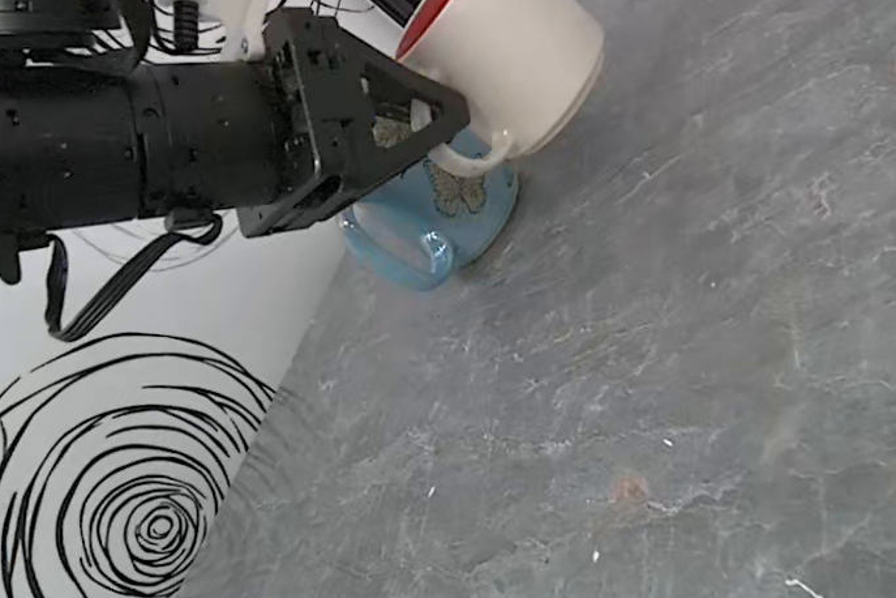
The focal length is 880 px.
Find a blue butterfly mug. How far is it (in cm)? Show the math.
Location: (437, 216)
Edge pixels: (366, 265), (512, 168)
Apparent size = √((512 - 366)² + (265 - 168)²) = 175 px
Real size ≈ 11.7 cm
Depth = focal length × real size / apparent size = 880 × 11.7 / 175 = 58.8 cm
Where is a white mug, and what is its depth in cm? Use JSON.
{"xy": [497, 35], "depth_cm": 41.0}
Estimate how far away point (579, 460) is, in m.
0.403
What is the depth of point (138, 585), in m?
0.757
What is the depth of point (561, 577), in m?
0.373
